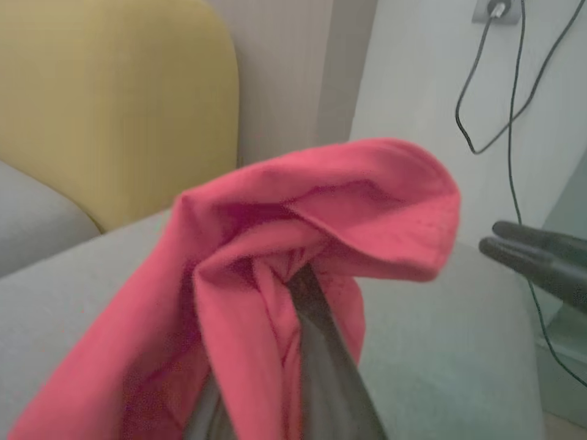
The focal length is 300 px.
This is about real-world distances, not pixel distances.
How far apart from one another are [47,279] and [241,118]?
0.51m

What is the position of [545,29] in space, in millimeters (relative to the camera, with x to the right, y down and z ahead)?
(414, -314, 496)

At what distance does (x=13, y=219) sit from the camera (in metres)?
0.42

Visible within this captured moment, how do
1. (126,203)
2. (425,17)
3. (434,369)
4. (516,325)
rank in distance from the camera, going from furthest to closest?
(425,17) → (126,203) → (516,325) → (434,369)

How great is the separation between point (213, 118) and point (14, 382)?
20.83 inches

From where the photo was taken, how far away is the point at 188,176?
0.59m

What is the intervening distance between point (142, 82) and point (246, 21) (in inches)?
10.90

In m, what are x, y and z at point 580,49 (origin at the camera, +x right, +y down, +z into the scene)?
(0.459, -0.273, 0.480)

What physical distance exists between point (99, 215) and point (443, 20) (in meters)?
0.73

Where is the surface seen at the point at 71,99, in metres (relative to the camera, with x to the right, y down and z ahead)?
(-0.352, -0.192, 0.455)

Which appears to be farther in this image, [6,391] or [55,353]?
[55,353]

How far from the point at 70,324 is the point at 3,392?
0.06m

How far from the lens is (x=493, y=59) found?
0.55m

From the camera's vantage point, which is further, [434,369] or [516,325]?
[516,325]

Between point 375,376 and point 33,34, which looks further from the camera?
point 33,34

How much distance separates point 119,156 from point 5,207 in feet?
0.63

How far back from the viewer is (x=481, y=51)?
0.55 metres

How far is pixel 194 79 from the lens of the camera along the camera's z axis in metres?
0.53

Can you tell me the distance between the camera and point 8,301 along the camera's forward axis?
0.814 ft

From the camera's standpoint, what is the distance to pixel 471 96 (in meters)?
0.59

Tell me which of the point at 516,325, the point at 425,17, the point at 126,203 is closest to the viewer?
the point at 516,325

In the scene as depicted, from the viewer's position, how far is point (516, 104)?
0.56m

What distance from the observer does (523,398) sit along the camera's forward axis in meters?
0.26
